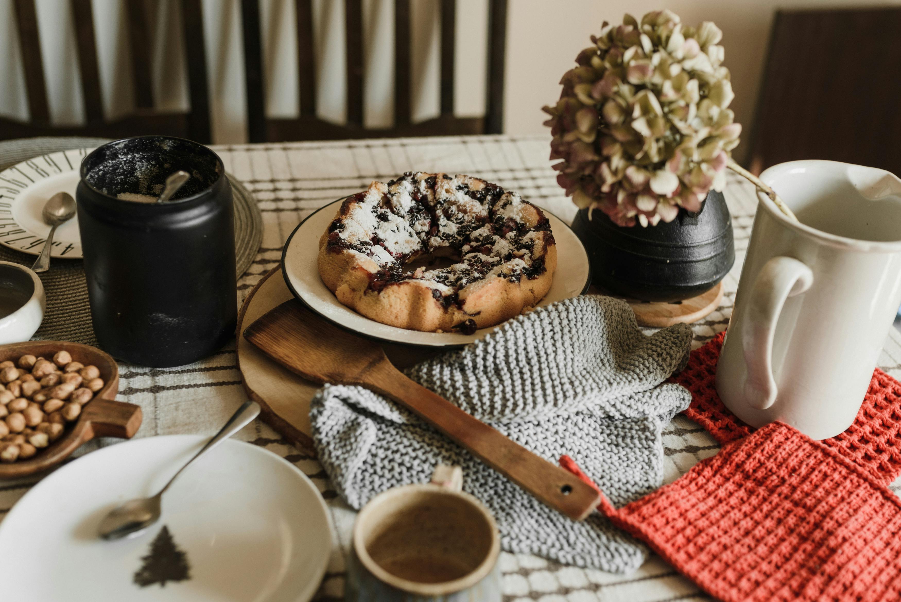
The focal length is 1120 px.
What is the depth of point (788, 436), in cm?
81.1
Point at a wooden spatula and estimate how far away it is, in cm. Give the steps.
Position in the image: (382, 377)
Edges: (260, 318), (596, 504)
Size in pixels = √((596 - 260)² + (504 - 318)²) = 384 px
True size ≈ 28.3 cm
Depth = focal length × true size / size in pixels = 1120 × 28.3 / 384 = 82.5 cm
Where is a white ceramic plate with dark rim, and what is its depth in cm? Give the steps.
Position in the image: (390, 334)
Edges: (285, 280), (590, 280)
Size in pixels = 590 - 285 = 305 px
True size ≈ 25.3 cm
Depth = focal length × true size / size in pixels = 1120 × 25.3 / 305 = 92.9 cm
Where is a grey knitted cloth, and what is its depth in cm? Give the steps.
Position in the image: (537, 409)
Edges: (318, 452), (688, 401)
Size in pixels = √((688 - 318)² + (452 - 401)²) = 373 px
True size ≈ 27.1 cm
Depth = focal length × true size / size in pixels = 1120 × 27.1 / 373 = 81.4 cm
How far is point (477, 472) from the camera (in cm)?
78.2
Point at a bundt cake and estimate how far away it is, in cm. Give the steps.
Position in the image: (432, 232)
Edges: (320, 250), (556, 255)
Size in pixels = √((556 - 320)² + (255 - 250)²) = 236 px
True size ≈ 19.7 cm
Depth = focal length × true size / size in pixels = 1120 × 19.7 / 236 = 93.5 cm
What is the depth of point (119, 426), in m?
0.776
